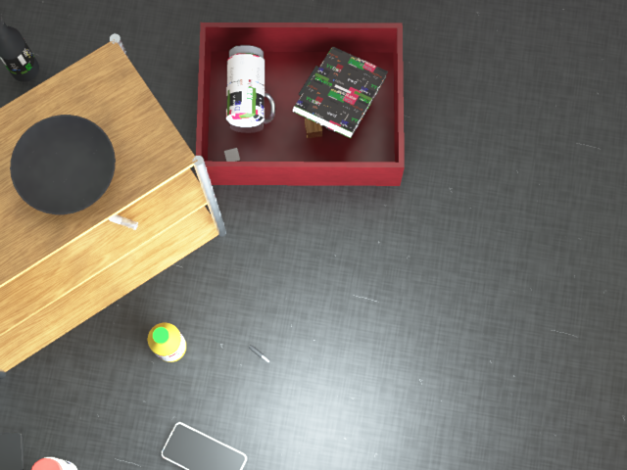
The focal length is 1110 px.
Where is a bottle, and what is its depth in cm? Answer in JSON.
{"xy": [167, 342], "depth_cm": 204.5}
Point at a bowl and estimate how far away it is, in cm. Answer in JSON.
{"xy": [63, 164], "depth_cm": 178.1}
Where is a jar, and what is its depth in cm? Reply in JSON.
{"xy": [245, 86], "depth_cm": 213.5}
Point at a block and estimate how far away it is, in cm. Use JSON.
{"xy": [313, 128], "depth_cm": 224.2}
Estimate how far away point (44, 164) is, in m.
1.782
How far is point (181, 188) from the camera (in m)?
2.007
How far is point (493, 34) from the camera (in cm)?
232.9
